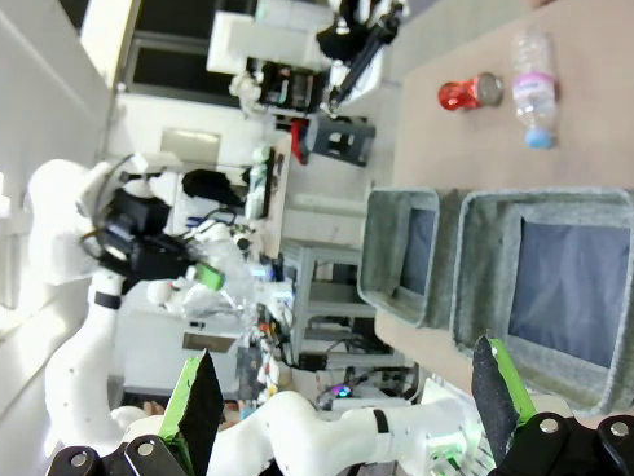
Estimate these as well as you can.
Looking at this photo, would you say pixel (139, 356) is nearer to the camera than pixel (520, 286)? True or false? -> False
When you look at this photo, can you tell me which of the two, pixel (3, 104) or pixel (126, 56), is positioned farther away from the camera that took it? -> pixel (126, 56)
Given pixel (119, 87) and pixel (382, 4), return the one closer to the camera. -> pixel (382, 4)
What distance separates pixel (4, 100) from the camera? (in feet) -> 8.4
